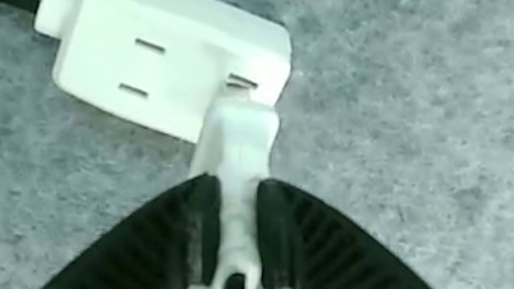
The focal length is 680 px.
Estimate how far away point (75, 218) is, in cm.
18.9
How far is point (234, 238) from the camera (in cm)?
11.5
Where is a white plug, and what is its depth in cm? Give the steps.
Location: (151, 49)
Edges: (38, 8), (275, 100)
Apparent size = sqrt((275 - 38)^2 + (100 - 8)^2) = 254 px
Physical size ≈ 5.6 cm
Distance from the camera = focal length * physical size / apparent size = 680 * 5.6 / 254 = 15.0 cm
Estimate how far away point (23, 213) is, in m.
0.188
